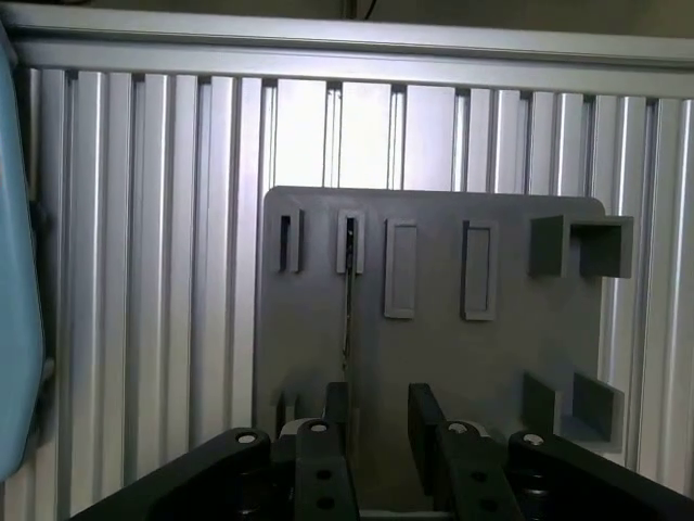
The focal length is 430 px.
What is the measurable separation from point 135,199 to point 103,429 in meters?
0.144

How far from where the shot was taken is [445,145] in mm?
263

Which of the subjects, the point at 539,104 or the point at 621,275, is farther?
the point at 539,104

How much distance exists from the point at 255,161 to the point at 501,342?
0.611ft

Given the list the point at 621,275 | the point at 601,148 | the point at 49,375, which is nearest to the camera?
the point at 621,275

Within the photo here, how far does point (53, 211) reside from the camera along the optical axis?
0.849 feet

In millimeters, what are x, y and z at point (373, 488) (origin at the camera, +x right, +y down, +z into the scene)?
(17, 137, 260)

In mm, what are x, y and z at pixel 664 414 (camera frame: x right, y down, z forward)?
(204, 95, 271)

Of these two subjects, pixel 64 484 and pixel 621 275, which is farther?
pixel 64 484

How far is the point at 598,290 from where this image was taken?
261 millimetres

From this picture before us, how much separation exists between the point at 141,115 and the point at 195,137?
1.45 inches

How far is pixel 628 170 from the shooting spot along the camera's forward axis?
26.7 centimetres

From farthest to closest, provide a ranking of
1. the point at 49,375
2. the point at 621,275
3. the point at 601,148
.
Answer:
the point at 601,148, the point at 49,375, the point at 621,275

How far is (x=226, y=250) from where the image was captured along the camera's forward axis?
0.859 feet

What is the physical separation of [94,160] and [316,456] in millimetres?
246

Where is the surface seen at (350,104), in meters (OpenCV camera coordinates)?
(0.003, -0.099, 0.262)

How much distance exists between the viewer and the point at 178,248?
26.1 cm

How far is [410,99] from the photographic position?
26.2 cm

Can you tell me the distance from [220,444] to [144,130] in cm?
22.4

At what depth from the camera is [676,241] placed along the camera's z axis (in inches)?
10.61

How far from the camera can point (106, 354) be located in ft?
0.854

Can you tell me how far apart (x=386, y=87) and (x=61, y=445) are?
299mm
